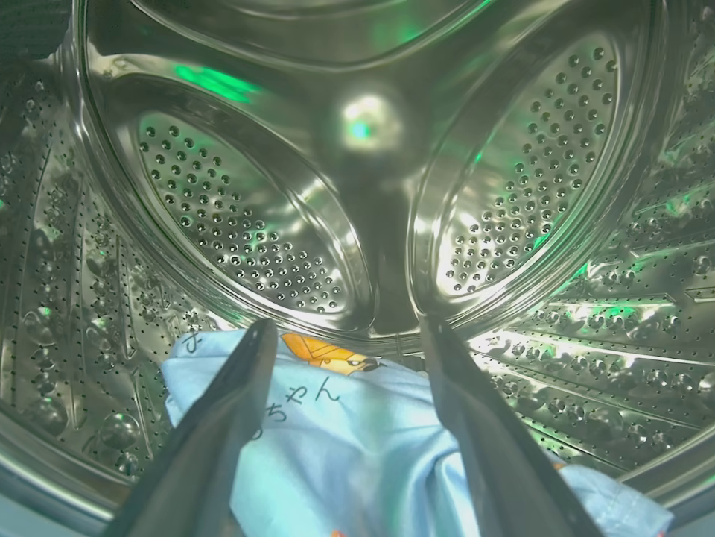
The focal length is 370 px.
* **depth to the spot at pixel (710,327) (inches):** 8.7
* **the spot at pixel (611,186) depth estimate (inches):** 11.4
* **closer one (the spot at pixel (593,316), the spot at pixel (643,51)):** spot at pixel (643,51)
